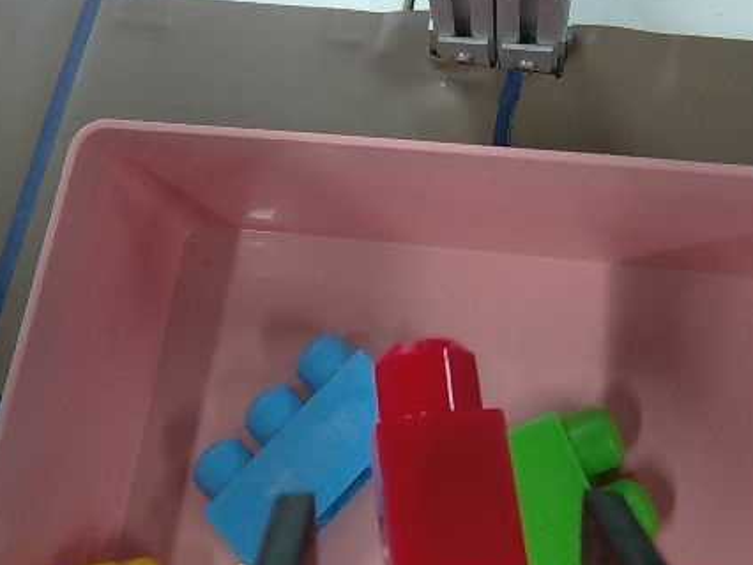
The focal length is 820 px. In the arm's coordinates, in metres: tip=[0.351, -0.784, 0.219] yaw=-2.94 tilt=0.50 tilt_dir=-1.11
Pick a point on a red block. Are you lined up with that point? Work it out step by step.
Red block: at (444, 470)
Going straight down, the gripper lands at: (455, 539)
Error right in the picture ≈ -0.002 m
Error up in the picture ≈ 0.015 m
Picture right, in the arm's axes = (cos(yaw), sin(yaw)) = (cos(-2.94), sin(-2.94)) = (-0.980, -0.200)
Picture up, in the arm's axes = (-sin(yaw), cos(yaw)) = (0.200, -0.980)
Move = error right × picture right + error up × picture up = -0.002 × (-0.980, -0.200) + 0.015 × (0.200, -0.980) = (0.005, -0.014) m
New position = tip + move = (0.351, -0.784) + (0.005, -0.014) = (0.356, -0.798) m
Length of the move = √(0.005² + (-0.014)²) = 0.015 m
Lined up (within 0.02 m)? 0.015 < 0.02, so yes
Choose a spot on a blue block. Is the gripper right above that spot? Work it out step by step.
Blue block: at (319, 436)
Going straight down, the gripper lands at: (455, 539)
Error right in the picture ≈ -0.067 m
Error up in the picture ≈ 0.045 m
Picture right, in the arm's axes = (cos(yaw), sin(yaw)) = (cos(-2.94), sin(-2.94)) = (-0.980, -0.200)
Picture up, in the arm's axes = (-sin(yaw), cos(yaw)) = (0.200, -0.980)
Move = error right × picture right + error up × picture up = -0.067 × (-0.980, -0.200) + 0.045 × (0.200, -0.980) = (0.075, -0.031) m
New position = tip + move = (0.351, -0.784) + (0.075, -0.031) = (0.426, -0.815) m
Length of the move = √(0.075² + (-0.031)²) = 0.081 m
Lined up (within 0.02 m)? 0.081 ≥ 0.02, so no
